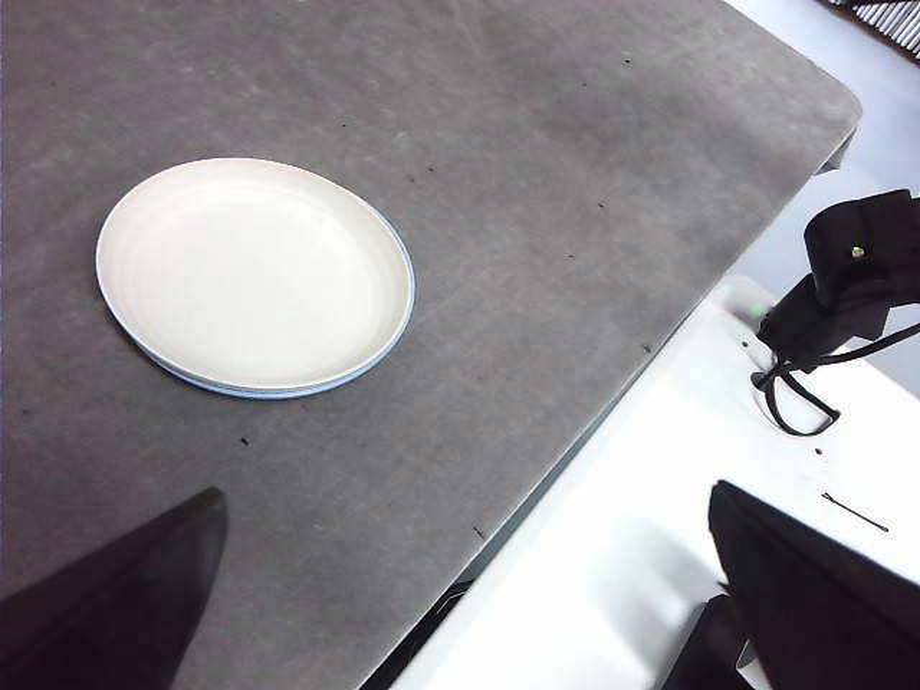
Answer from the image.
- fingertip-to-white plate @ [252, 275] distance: 0.40 m
